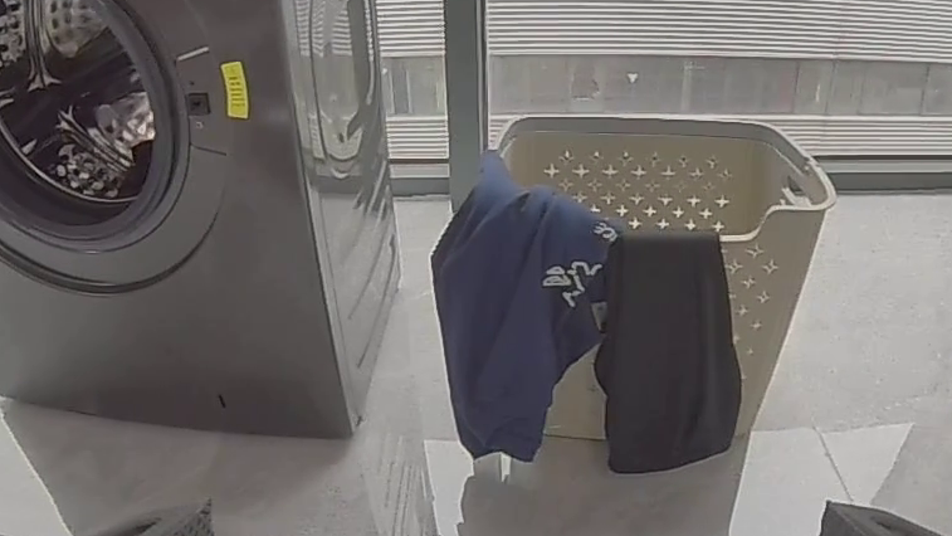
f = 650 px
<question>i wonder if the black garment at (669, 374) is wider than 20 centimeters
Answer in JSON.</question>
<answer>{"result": false}</answer>
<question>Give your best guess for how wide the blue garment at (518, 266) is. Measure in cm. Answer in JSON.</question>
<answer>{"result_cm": 17.9}</answer>
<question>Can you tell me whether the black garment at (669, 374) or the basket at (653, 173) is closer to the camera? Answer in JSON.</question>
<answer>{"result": "black garment"}</answer>
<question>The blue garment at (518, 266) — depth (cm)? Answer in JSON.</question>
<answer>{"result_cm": 63.3}</answer>
